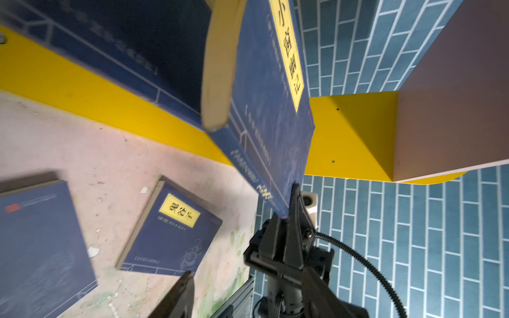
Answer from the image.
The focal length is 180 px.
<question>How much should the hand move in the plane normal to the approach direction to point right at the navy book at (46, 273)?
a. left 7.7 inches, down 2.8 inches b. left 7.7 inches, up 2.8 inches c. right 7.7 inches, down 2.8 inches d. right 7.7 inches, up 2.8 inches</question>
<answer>a</answer>
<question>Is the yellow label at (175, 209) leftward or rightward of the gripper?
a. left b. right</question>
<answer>a</answer>
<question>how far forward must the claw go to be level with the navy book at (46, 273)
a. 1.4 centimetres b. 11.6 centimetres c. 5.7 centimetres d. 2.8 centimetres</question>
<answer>c</answer>
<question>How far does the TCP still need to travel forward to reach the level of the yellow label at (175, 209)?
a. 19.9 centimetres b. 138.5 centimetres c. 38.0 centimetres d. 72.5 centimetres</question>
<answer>a</answer>
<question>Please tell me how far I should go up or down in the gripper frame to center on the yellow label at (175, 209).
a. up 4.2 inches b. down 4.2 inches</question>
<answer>b</answer>
